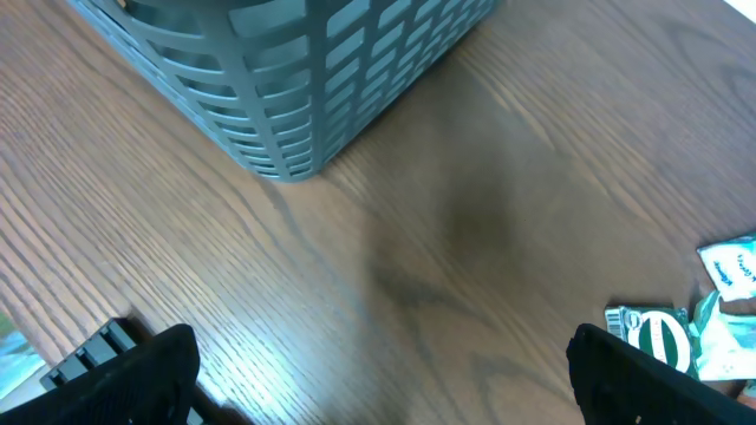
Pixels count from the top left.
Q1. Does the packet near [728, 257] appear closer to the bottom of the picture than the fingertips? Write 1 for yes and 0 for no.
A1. 0

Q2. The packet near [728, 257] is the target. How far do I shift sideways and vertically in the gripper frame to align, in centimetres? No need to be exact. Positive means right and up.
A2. +34, -13

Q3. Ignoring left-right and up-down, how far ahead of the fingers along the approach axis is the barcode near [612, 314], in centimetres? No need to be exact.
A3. 20

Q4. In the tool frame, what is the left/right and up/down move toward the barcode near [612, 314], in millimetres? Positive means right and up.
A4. +211, -163

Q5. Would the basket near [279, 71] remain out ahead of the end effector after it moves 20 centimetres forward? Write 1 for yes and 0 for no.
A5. 0

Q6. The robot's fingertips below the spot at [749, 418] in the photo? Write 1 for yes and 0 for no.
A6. 0

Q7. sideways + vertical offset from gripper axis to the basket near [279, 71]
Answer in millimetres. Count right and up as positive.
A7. -44, +54

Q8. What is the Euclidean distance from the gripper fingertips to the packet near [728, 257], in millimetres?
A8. 436

